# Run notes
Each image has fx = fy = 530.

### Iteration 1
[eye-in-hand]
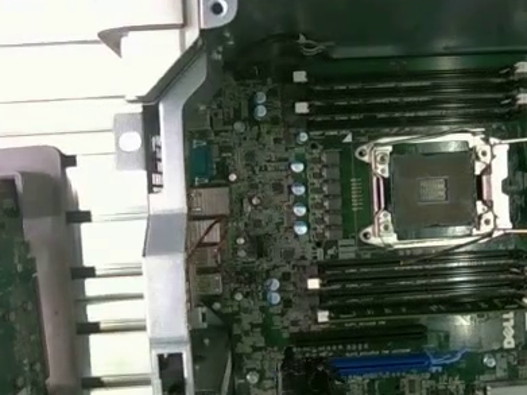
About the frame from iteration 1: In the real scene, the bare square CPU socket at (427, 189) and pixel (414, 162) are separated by 0.8 inches, point to point.
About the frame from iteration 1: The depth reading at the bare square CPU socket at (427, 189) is 14.1 inches.

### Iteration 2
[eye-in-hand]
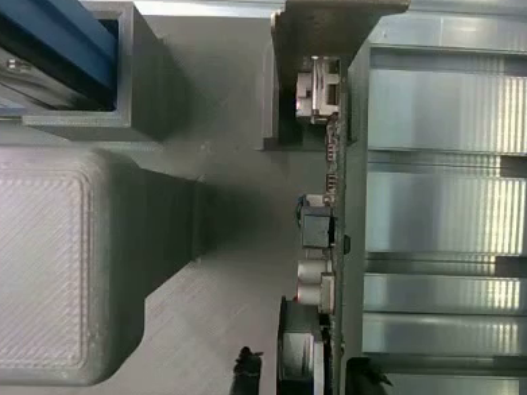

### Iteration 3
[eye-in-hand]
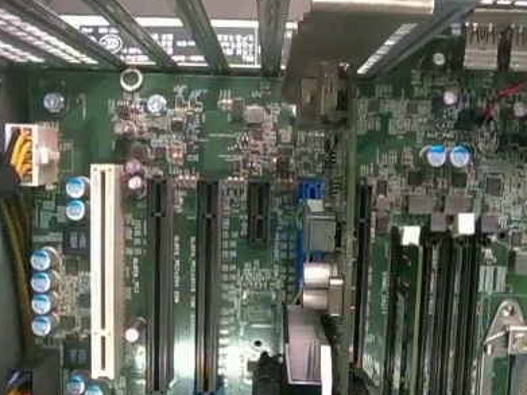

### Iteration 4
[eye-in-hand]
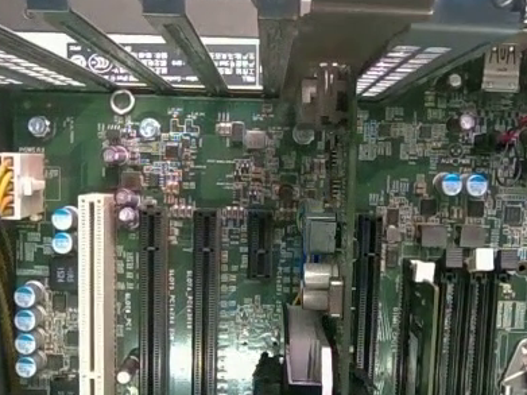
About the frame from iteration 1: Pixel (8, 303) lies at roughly 12.6 inches from the camera.
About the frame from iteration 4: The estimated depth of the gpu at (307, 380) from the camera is 4.9 inches.
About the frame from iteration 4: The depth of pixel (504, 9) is 3.7 inches.
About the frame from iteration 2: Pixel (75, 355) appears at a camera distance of 2.4 inches.
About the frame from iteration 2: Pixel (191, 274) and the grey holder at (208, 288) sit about 0.3 inches from each other.
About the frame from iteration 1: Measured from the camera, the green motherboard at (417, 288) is 14.1 inches away.
